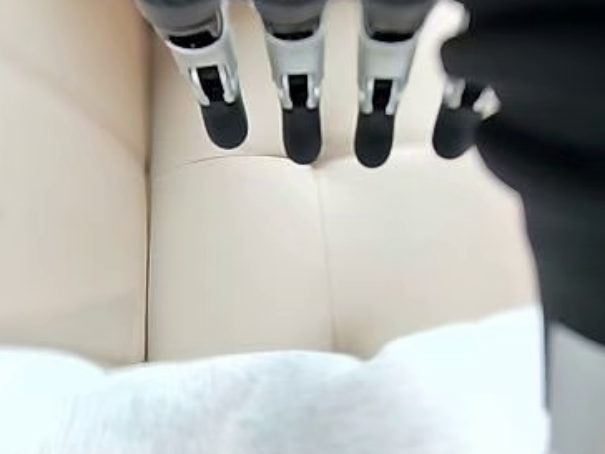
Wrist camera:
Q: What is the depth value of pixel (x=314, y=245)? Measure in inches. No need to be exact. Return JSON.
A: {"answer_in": 22}
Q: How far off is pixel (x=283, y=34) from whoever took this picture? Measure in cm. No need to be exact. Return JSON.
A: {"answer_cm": 13}
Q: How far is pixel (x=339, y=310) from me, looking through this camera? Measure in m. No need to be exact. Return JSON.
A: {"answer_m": 0.53}
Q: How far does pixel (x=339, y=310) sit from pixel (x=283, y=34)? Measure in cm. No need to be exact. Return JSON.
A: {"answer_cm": 43}
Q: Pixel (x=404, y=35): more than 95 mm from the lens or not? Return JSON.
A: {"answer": true}
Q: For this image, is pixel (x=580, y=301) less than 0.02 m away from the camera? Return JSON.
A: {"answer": false}
